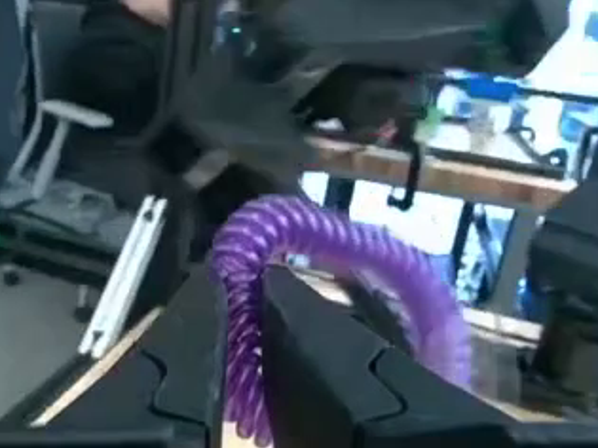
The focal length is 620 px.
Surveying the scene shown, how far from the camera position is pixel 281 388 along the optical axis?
0.089 m

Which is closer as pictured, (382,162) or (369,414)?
(369,414)

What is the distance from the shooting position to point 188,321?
0.082m

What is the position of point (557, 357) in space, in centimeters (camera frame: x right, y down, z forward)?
(20.1, 10.5, 53.4)

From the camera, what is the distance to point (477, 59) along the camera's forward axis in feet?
0.677

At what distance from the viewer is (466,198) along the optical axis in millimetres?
1507

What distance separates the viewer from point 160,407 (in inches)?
2.36

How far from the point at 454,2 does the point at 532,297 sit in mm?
400

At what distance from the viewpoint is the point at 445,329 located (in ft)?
0.389

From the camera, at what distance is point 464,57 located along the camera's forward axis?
0.203m

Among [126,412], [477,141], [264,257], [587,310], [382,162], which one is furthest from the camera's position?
[477,141]

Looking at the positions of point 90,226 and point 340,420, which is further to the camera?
point 90,226

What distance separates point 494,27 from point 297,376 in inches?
6.01

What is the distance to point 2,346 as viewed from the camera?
1.966 meters

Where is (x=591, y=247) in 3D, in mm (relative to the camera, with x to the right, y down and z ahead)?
(211, 17, 495)

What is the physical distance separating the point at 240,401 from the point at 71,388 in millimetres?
384

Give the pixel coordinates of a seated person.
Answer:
(131, 40)

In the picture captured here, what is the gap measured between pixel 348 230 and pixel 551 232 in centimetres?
44.0
